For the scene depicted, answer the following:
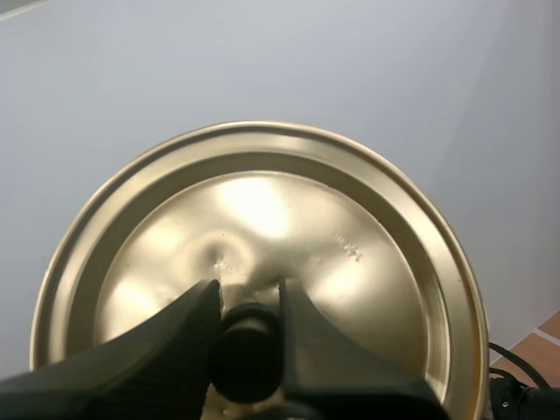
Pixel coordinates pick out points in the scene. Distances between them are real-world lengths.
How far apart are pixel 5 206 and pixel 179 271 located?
0.359 m

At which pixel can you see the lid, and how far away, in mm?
[351, 262], 142 mm

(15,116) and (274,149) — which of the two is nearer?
(274,149)

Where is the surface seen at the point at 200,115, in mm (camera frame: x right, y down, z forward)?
(-107, -118, 425)

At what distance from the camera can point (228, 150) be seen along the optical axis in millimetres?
144

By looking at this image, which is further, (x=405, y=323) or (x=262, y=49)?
(x=262, y=49)

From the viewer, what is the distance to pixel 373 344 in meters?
0.137

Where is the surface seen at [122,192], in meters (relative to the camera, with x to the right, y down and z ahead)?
(-0.069, -0.007, 0.142)

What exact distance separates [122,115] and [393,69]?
36.8 centimetres

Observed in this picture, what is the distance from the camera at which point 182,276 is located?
142 mm

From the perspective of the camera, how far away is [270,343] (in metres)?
0.108

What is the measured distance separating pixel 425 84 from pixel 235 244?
0.469 meters

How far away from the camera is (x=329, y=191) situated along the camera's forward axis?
14.7 centimetres

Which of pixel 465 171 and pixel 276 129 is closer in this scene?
pixel 276 129

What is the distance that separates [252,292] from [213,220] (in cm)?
3.4

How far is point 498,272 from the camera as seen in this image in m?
0.595

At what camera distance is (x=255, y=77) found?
1.430ft

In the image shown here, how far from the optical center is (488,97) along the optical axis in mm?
535
